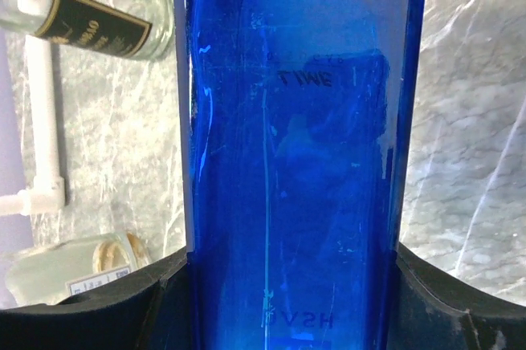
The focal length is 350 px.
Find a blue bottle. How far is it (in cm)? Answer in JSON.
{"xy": [305, 63], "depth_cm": 8.6}
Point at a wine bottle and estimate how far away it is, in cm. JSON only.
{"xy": [123, 28], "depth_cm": 30.5}
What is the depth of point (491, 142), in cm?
21.9
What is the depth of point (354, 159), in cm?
9.2
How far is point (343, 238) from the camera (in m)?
0.10
